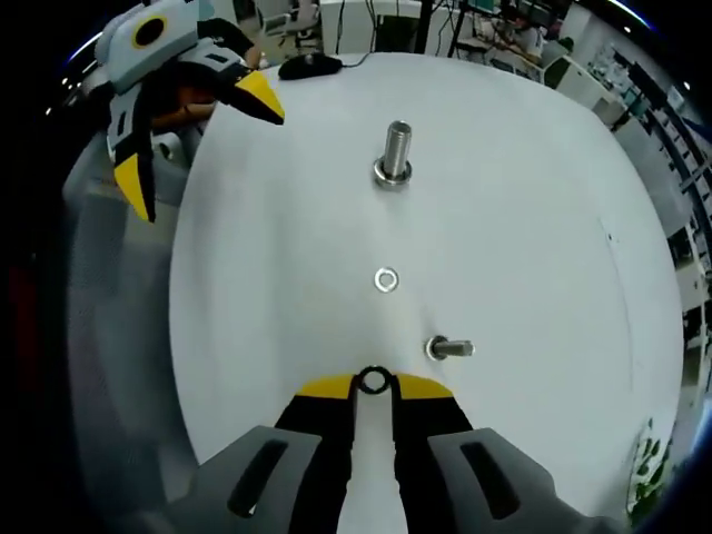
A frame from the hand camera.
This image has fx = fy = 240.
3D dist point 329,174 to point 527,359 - 26 centimeters
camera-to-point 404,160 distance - 18 centimeters
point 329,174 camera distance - 22 centimeters
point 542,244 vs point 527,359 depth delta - 3 centimeters
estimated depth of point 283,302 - 18 centimeters
